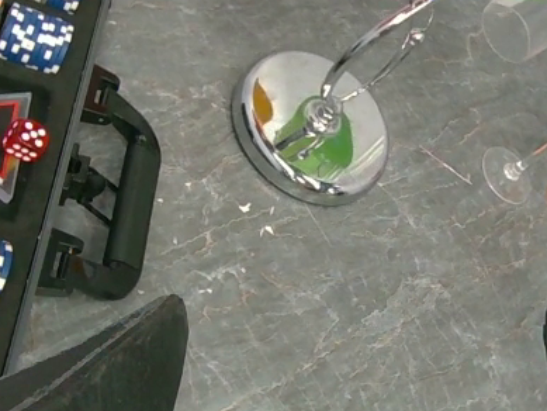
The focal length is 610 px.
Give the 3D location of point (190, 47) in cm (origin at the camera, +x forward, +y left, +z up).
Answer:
(53.1, 6.6, 13.1)

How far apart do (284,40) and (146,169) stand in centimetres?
21.3

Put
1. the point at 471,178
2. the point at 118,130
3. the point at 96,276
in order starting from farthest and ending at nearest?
the point at 471,178, the point at 118,130, the point at 96,276

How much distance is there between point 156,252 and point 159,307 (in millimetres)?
307

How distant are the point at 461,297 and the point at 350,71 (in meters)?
0.244

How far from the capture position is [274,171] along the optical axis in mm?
504

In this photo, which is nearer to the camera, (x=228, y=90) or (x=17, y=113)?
(x=17, y=113)

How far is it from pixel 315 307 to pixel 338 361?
45mm

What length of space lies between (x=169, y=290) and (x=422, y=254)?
0.232 meters

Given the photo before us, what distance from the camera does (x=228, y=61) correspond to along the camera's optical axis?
1.775 feet

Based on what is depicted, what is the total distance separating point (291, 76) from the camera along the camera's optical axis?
1.762 ft

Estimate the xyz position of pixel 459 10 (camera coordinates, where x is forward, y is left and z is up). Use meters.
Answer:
(0.724, -0.226, 0.237)

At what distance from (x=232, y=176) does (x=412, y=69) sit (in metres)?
0.262

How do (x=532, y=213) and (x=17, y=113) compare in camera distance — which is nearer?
(x=17, y=113)

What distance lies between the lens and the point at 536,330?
0.557 meters

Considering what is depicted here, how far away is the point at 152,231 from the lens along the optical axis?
1.469 feet

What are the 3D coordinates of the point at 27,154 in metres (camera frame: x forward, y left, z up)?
(0.375, 0.137, 0.028)

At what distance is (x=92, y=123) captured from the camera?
45.7cm

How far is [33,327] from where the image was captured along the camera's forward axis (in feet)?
1.279

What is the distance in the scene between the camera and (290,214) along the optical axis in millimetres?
500

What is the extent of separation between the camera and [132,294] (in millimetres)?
421

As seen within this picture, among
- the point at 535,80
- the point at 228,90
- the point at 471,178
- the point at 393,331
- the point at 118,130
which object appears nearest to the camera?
the point at 118,130
